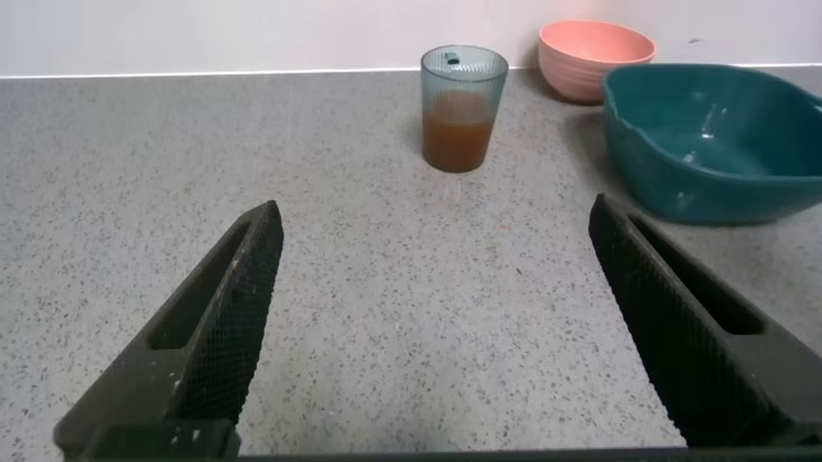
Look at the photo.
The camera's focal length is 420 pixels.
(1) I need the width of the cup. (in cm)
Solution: approx. 7.4cm
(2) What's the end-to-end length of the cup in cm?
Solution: approx. 13.0cm
